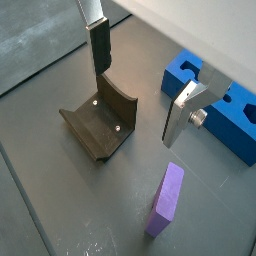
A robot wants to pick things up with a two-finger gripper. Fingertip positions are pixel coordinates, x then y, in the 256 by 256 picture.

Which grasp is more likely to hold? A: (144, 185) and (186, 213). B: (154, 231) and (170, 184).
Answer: A

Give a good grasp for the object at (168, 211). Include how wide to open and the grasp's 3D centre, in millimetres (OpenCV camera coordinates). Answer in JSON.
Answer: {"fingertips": [[150, 190], [180, 209]], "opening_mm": 43, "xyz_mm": [54, 73, 211]}

